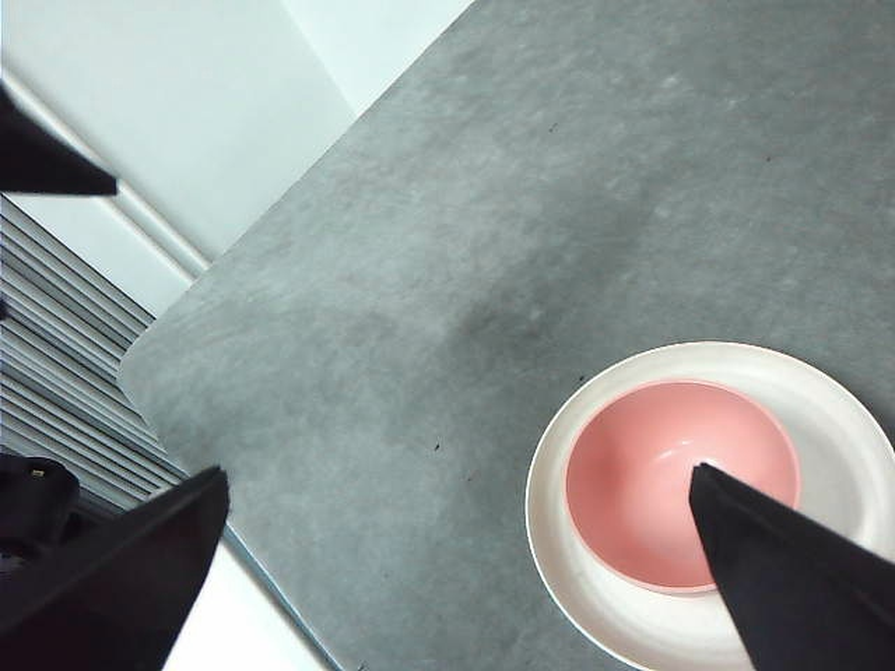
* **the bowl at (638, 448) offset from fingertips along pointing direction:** 23.8 centimeters
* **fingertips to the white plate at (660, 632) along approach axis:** 15.5 centimeters
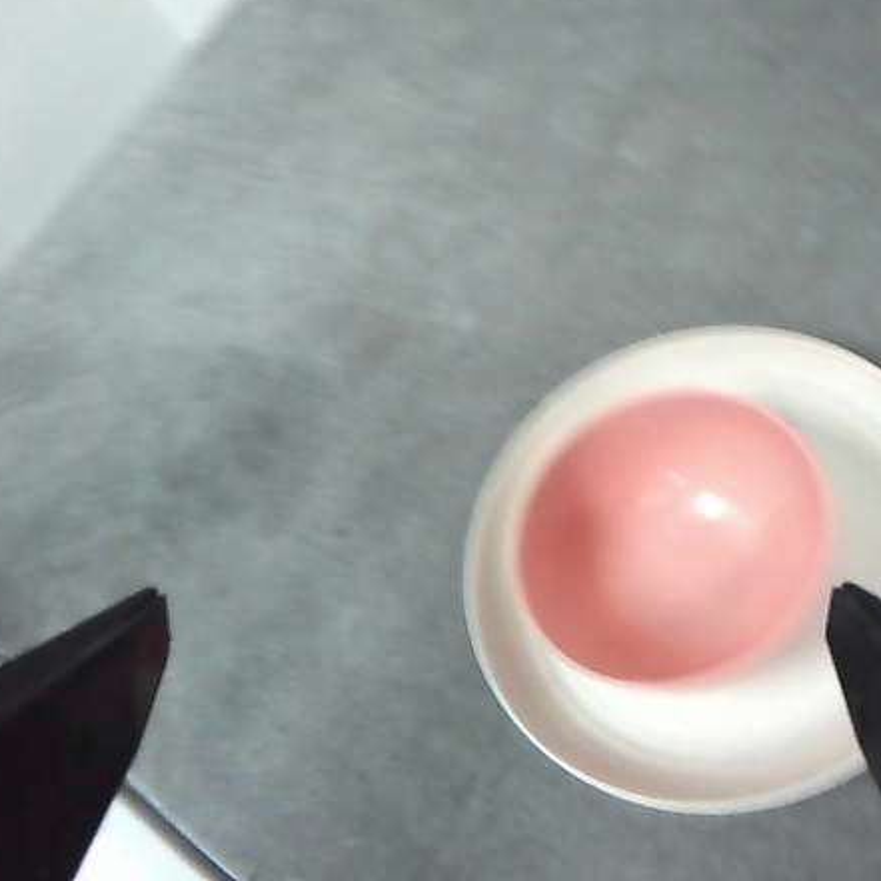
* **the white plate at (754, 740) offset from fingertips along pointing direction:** 16.3 centimeters
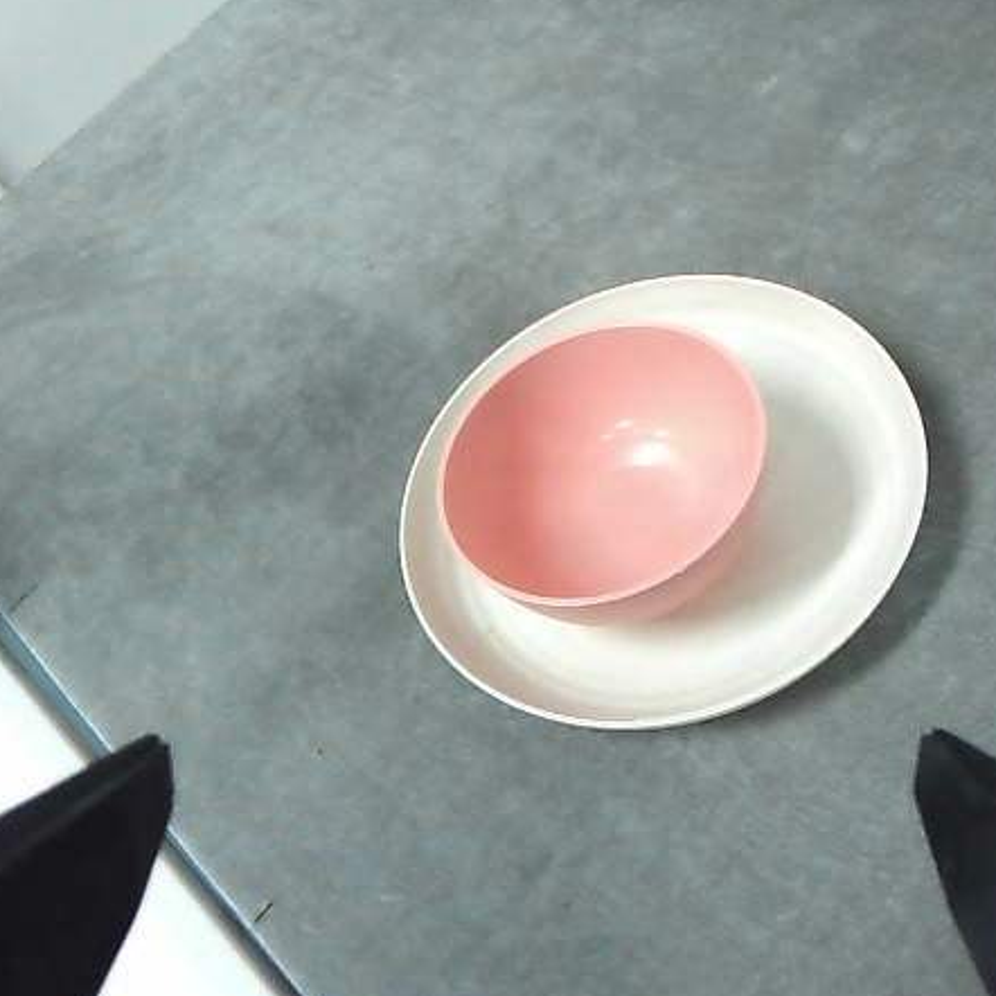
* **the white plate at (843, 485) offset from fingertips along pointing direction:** 25.0 centimeters
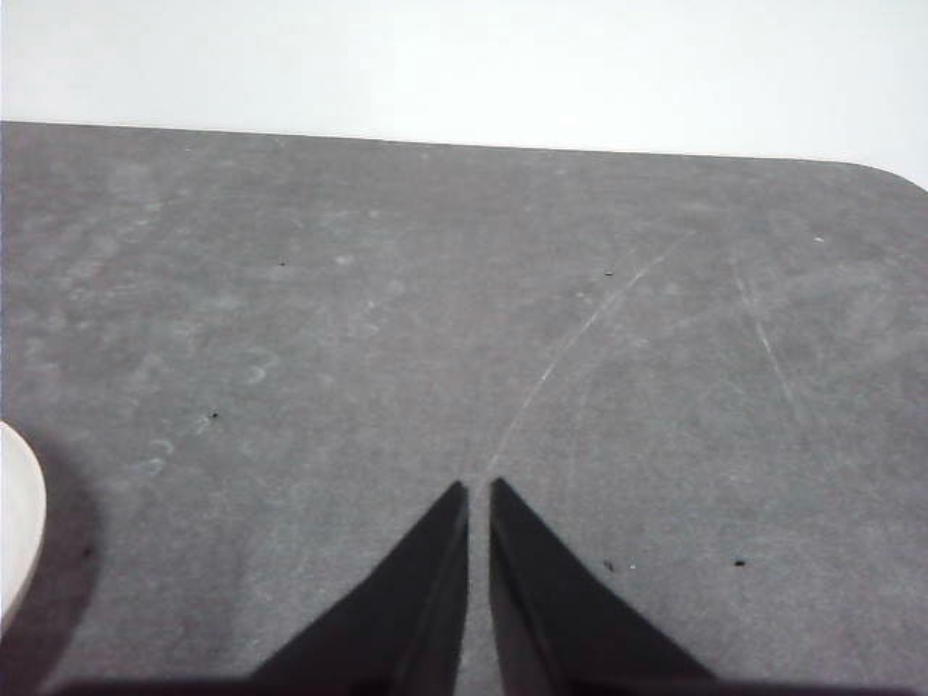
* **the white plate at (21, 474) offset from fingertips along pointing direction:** 11.1 centimeters
